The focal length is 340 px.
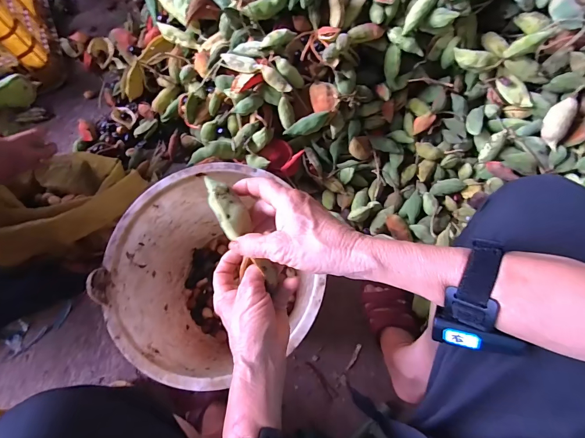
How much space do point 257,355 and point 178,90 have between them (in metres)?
0.759

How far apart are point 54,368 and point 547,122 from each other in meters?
1.119

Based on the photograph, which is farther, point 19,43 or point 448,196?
point 19,43

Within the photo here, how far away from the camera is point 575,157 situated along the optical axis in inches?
26.23

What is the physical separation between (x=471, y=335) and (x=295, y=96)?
0.555 metres

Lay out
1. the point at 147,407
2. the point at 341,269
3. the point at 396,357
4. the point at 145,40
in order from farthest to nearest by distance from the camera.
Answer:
the point at 145,40
the point at 396,357
the point at 147,407
the point at 341,269

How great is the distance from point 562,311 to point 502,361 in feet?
0.309

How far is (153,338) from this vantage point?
1.775 ft

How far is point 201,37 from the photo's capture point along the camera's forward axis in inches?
32.35

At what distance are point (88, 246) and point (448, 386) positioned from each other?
2.403 feet

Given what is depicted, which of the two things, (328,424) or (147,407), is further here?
(328,424)

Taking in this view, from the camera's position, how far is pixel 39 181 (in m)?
0.785

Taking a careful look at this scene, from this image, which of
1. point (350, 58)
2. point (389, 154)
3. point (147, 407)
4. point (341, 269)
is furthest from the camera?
point (389, 154)

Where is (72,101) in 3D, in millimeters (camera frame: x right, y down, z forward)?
(-623, -334, 957)

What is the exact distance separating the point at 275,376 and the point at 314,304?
0.596ft

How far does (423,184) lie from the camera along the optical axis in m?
0.756

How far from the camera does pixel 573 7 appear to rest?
605 mm

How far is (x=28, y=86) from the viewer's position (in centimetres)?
61.6

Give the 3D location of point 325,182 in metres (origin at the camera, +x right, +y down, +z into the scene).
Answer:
(0.072, -0.080, 0.739)

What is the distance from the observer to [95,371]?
705 mm

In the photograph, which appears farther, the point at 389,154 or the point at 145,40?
the point at 145,40

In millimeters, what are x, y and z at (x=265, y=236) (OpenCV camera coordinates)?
(-24, 16, 304)

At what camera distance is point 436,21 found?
2.054 feet
